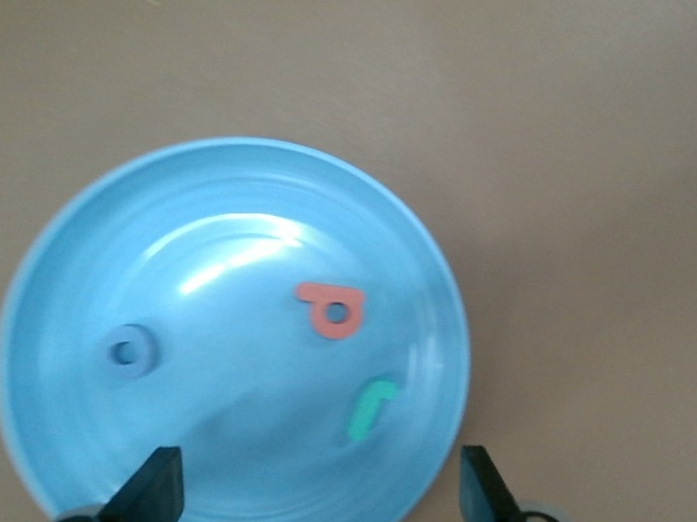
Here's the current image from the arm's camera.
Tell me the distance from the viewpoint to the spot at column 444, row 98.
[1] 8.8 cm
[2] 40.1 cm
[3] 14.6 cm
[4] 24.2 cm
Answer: [4] 24.2 cm
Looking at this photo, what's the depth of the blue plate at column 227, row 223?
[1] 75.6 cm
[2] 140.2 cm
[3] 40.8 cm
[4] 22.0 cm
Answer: [4] 22.0 cm
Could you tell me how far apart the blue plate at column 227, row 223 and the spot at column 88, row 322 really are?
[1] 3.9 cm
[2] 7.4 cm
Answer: [2] 7.4 cm
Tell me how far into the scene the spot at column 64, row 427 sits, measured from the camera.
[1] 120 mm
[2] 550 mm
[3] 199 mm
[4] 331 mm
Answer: [3] 199 mm
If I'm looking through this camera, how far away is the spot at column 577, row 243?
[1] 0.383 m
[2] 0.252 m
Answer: [2] 0.252 m
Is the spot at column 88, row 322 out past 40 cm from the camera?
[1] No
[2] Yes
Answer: [1] No
